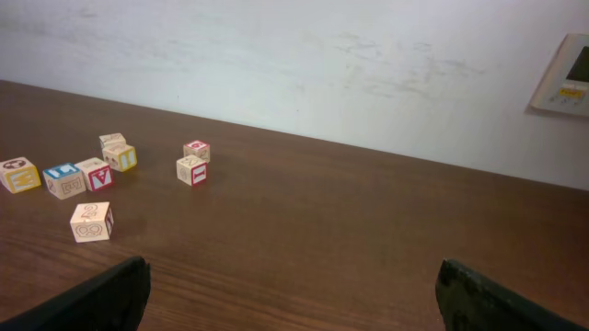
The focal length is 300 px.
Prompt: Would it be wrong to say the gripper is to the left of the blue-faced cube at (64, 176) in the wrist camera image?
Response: Yes.

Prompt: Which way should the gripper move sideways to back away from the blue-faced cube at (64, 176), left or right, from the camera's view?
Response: Right.

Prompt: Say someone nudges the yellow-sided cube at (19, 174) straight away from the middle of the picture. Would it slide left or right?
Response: Left.

